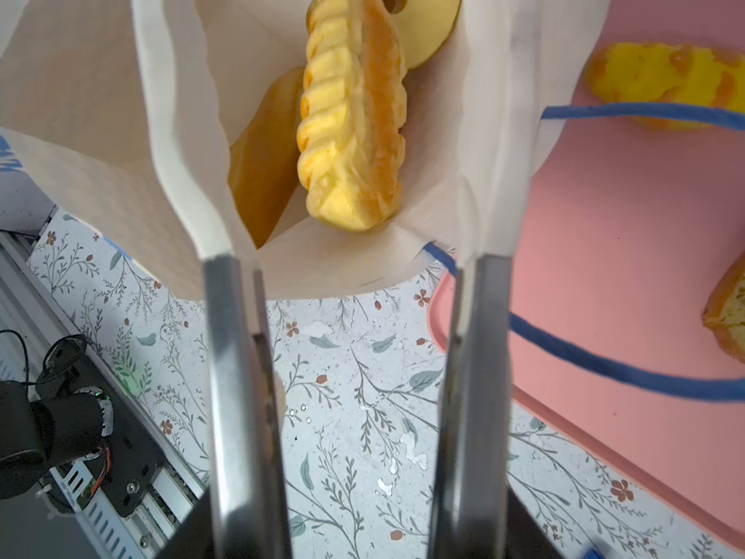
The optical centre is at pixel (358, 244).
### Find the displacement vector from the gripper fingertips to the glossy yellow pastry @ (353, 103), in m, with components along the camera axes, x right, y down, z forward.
[-0.002, -0.112, 0.081]

